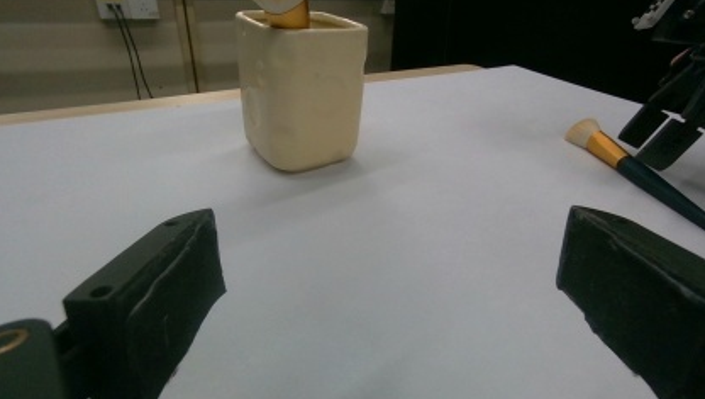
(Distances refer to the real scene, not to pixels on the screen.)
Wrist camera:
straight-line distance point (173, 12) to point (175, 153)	1222 mm.
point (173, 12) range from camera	1265 mm.
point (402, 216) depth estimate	263 mm.
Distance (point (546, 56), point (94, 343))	1352 mm.
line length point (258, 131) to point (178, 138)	97 mm.
